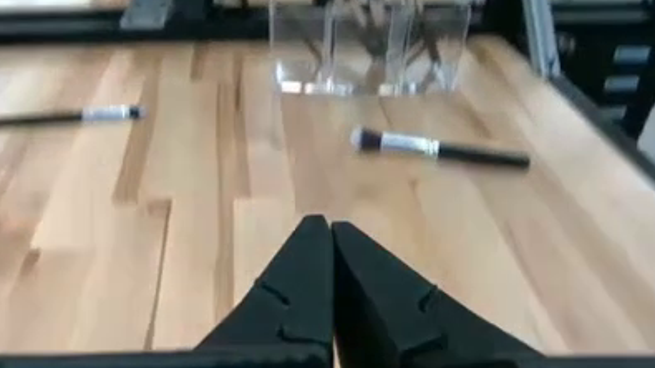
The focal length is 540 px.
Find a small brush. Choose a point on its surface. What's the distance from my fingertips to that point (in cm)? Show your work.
Where the fingertips would meet: pixel (336, 242), depth ≈ 11.0 cm
Small brush: pixel (368, 141), depth ≈ 43.6 cm
Ahead = object depth - fingertip depth = 43.6 - 11.0 = 32.6 cm
Right of the fingertips ≈ 5.7 cm
Down from the fingertips ≈ -2.5 cm
Total distance = √(ahead² + right² + down²) = √(32.6² + 5.7² + (-2.5)²) = 33.2 cm
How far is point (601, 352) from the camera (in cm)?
28.4
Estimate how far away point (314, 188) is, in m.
0.397
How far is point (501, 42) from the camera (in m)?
0.629
